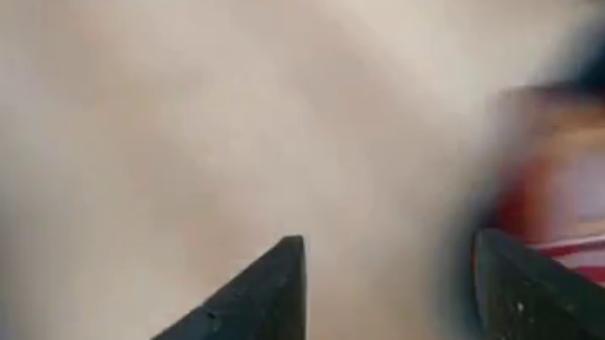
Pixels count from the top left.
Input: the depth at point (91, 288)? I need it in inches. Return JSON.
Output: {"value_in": 10.4}
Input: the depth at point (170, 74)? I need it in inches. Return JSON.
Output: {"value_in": 10.8}
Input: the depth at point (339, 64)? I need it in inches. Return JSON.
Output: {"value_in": 10.4}
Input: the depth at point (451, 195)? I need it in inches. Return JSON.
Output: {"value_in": 9.7}
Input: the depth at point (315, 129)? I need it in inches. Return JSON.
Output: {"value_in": 10.2}
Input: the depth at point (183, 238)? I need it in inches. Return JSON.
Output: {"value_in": 10.3}
